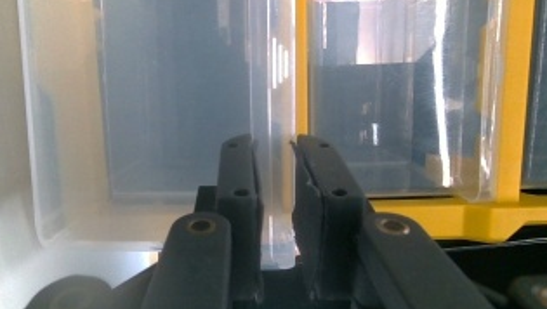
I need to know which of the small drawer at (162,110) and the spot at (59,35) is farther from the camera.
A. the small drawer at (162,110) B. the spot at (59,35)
A
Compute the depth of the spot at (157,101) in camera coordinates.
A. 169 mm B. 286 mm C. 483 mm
A
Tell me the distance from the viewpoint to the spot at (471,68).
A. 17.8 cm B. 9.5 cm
A
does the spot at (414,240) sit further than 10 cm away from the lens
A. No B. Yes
A
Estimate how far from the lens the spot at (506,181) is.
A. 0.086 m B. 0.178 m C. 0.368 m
B
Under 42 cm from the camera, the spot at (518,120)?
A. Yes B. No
A
